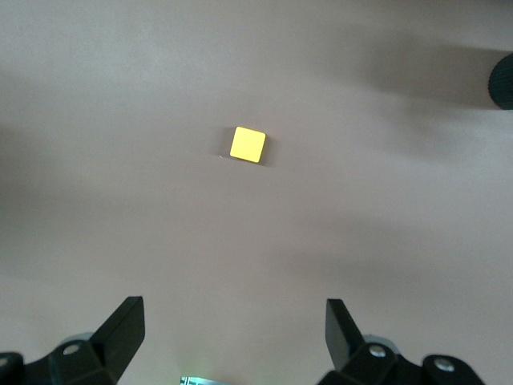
Query: quick one: wrist camera frame, up or down for the fingers to point at the yellow block
Result: Up from the camera's view.
Query: tcp to the yellow block along the approach axis, how far
Result: Around 36.6 centimeters to go.
